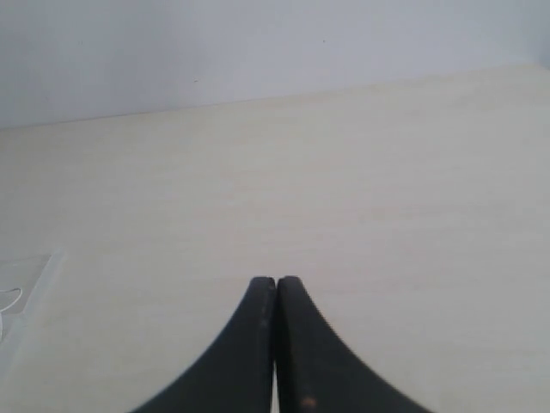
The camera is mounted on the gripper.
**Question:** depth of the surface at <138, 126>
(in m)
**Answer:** 0.671

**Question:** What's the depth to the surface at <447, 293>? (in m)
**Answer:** 0.330

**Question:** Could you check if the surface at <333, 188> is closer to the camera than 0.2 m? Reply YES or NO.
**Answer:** NO.

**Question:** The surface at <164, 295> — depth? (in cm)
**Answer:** 36.5

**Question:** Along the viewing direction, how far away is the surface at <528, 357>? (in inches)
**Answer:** 11.0

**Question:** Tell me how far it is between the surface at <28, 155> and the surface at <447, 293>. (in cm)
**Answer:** 59.3

